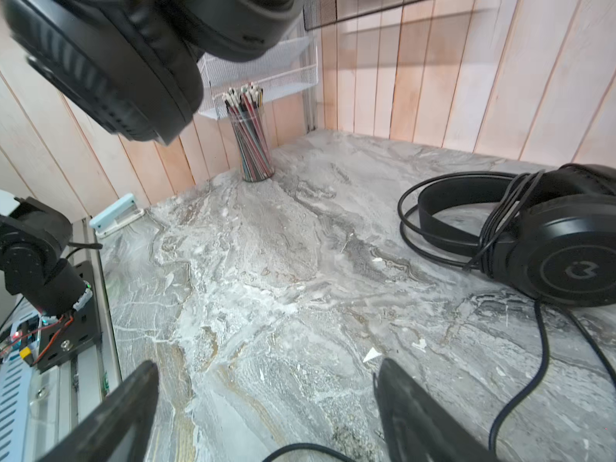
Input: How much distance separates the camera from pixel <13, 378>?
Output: 26 cm
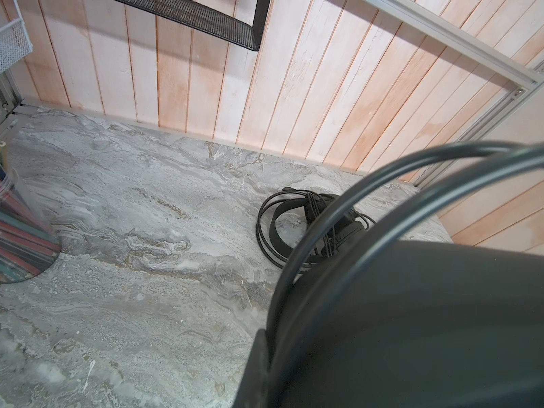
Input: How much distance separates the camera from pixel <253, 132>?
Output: 65 cm
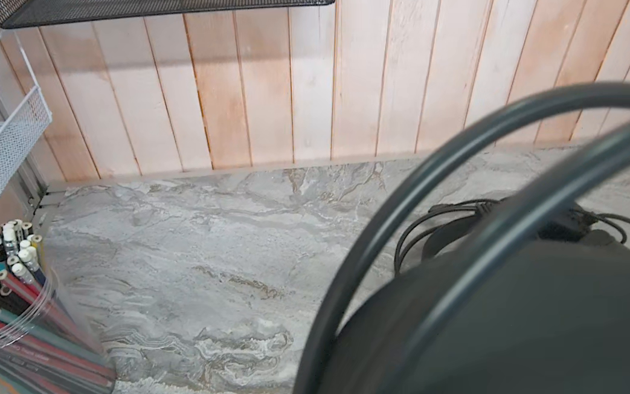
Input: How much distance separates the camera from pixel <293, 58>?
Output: 60 cm
